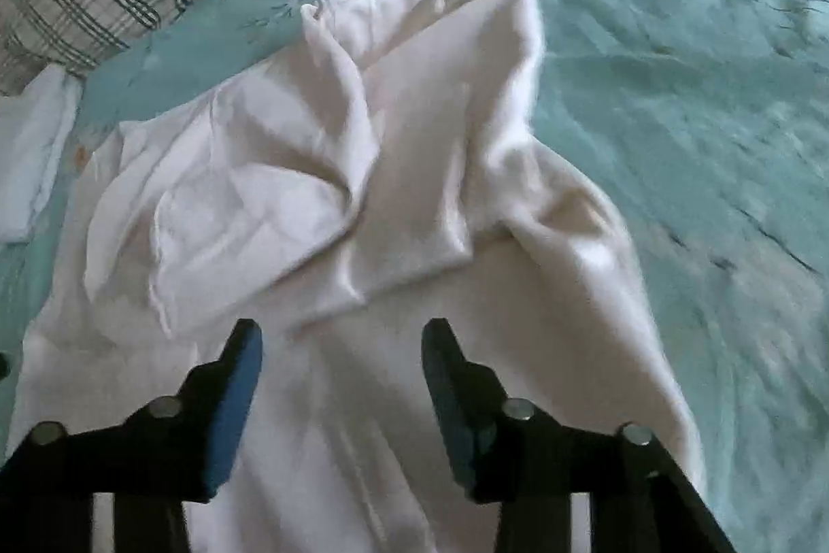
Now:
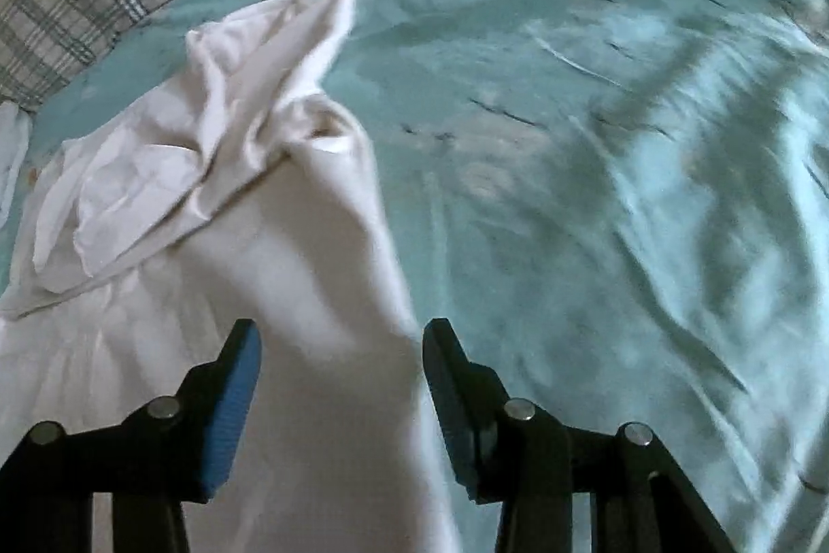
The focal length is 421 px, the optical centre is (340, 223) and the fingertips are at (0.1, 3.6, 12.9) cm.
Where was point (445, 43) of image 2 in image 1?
[687, 105]
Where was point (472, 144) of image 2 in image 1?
[756, 285]
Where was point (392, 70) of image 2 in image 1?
[627, 127]
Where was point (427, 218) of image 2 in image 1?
[715, 390]
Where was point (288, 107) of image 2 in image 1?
[508, 164]
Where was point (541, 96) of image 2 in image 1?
[809, 226]
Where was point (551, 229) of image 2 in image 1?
[824, 424]
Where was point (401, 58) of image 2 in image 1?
[634, 110]
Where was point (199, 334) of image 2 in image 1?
[376, 486]
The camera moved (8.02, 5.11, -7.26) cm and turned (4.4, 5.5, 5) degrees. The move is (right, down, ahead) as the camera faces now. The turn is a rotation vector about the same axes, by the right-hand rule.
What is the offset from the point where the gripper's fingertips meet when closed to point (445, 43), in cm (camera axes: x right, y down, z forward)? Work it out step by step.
Same point in image 1: (687, 105)
Lens distortion: too large to triangulate
Depth ≈ 23.2 cm
Right of the camera ≈ 6.3 cm
Down from the camera ≈ -10.8 cm
From the fingertips = (right, down, depth) - fingertips = (6.3, -10.8, 23.2) - (0.1, 3.6, 12.9) = (6.2, -14.4, 10.3) cm
Between the fingers? no
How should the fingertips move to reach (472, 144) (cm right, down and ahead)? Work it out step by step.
Same point in image 1: (756, 285)
Lens distortion: too large to triangulate
Depth ≈ 17.9 cm
Right of the camera ≈ 5.9 cm
Down from the camera ≈ -3.5 cm
From the fingertips = (right, down, depth) - fingertips = (5.9, -3.5, 17.9) - (0.1, 3.6, 12.9) = (5.8, -7.1, 5.0) cm
Between the fingers? no
